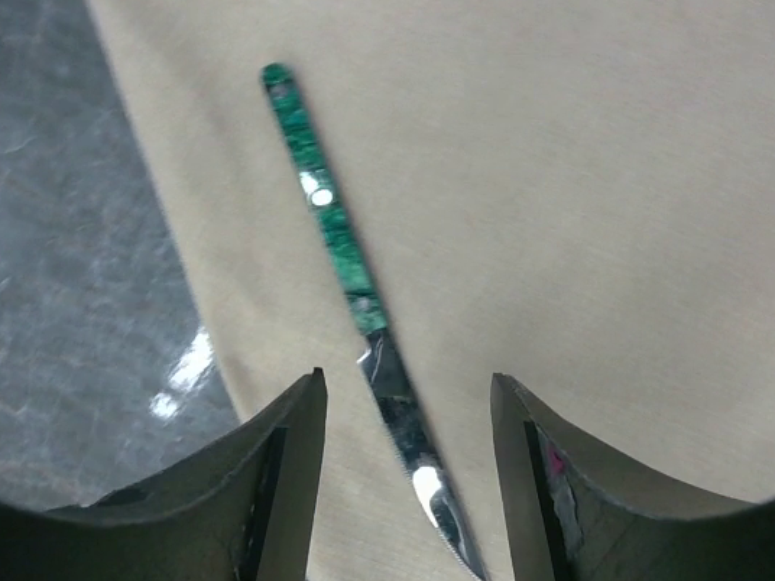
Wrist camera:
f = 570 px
the cloth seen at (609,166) lateral offset relative to the gripper: 81 millimetres to the right
fingers to the cloth forward along the approach axis: 111 millimetres
required lateral move for the knife: left
